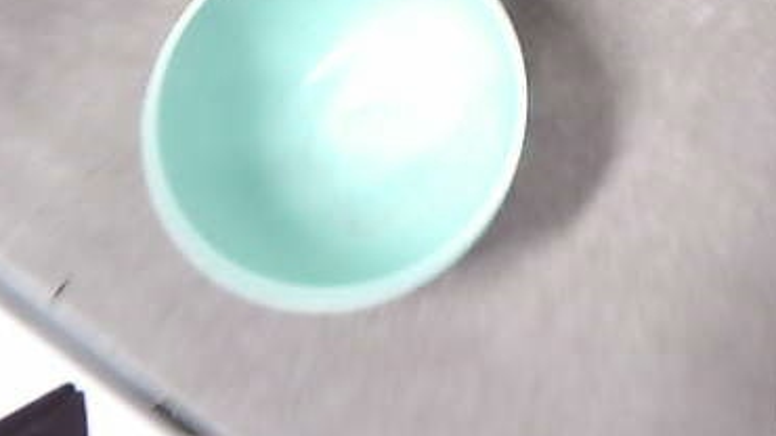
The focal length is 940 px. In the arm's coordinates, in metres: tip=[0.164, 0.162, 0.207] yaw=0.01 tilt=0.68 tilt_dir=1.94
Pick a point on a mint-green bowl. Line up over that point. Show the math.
Mint-green bowl: pixel (336, 107)
Spot straight below the gripper: (595, 425)
Error right in the picture ~ -0.085 m
Error up in the picture ~ 0.107 m
Picture right, in the arm's axes = (cos(yaw), sin(yaw)) = (cos(0.01), sin(0.01)) = (1.000, 0.010)
Picture up, in the arm's axes = (-sin(yaw), cos(yaw)) = (-0.010, 1.000)
Move = error right * picture right + error up * picture up = -0.085 * (1.000, 0.010) + 0.107 * (-0.010, 1.000) = (-0.086, 0.106) m
Goal = tip + move = (0.164, 0.162) + (-0.086, 0.106) = (0.078, 0.268) m
Distance to move = sqrt((-0.086)**2 + 0.106**2) = 0.136 m
Lined up before moving (within 0.02 m)? 0.136 >= 0.02, so no
